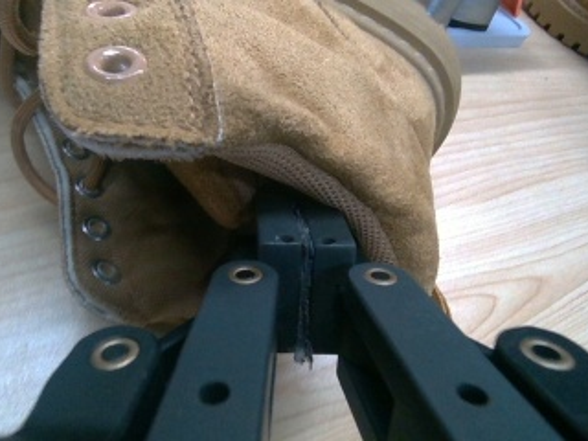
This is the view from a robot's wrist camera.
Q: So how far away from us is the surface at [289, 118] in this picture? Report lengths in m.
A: 0.083 m.
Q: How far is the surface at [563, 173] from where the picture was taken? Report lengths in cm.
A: 30.4 cm.
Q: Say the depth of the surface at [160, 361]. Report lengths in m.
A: 0.061 m.
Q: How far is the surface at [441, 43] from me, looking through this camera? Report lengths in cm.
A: 14.9 cm.
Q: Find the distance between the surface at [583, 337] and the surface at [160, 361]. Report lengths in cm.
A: 23.4 cm.
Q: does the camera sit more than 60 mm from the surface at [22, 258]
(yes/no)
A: Yes.
